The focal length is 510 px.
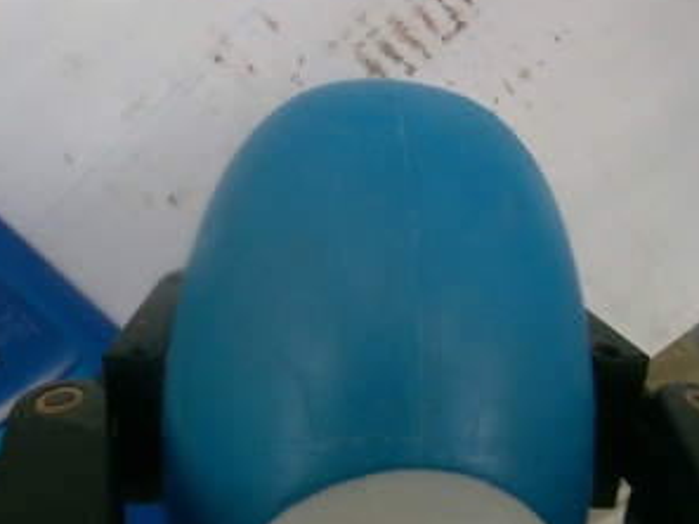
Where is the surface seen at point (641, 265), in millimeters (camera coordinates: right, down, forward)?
(174, 2, 325)

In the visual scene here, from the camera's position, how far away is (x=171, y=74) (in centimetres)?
26.2

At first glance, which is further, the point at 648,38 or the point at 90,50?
the point at 648,38

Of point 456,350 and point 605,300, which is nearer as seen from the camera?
point 456,350

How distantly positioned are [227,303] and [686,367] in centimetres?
50.0

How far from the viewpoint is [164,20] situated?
256mm

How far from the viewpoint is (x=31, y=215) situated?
0.884ft

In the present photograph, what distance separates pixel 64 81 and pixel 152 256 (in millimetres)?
103

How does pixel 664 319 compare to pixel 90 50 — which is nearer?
pixel 90 50

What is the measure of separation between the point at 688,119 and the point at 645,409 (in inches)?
11.38

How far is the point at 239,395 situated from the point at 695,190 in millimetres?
337

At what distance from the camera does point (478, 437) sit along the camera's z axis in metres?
0.063

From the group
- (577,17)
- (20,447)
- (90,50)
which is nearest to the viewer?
(20,447)

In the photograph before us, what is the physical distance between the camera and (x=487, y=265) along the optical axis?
2.85 inches

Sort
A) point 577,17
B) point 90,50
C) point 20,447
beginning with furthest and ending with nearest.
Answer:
point 577,17, point 90,50, point 20,447

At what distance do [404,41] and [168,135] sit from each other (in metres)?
0.136

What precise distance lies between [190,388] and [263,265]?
20mm

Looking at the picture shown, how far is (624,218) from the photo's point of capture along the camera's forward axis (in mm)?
316

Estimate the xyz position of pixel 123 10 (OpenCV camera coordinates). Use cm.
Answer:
(-11.6, -13.0, 25.2)

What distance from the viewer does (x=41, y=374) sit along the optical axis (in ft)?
0.690

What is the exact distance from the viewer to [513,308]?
0.072 m

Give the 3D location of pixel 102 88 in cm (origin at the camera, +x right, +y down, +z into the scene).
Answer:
(-13.1, -9.3, 26.0)

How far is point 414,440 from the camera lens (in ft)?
0.202
